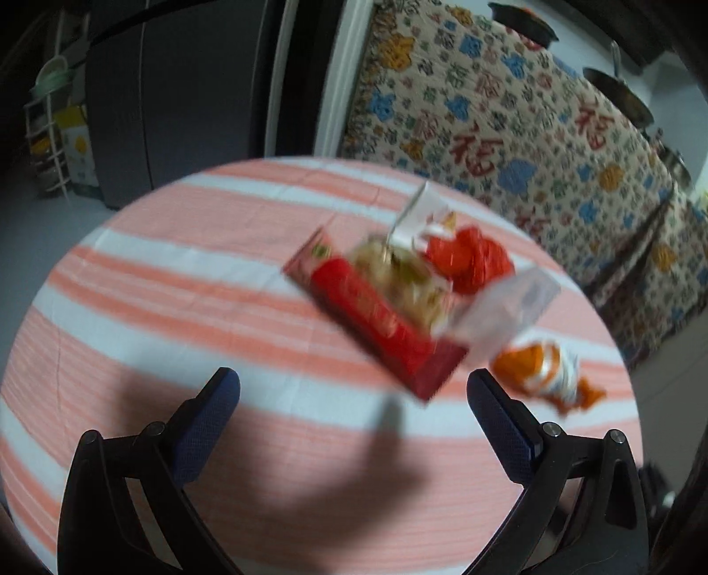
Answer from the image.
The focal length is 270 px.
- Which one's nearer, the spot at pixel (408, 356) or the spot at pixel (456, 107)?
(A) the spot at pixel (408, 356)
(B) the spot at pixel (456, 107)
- A
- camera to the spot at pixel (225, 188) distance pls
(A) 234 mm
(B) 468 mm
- A
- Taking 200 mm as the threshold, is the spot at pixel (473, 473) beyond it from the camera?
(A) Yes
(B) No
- B
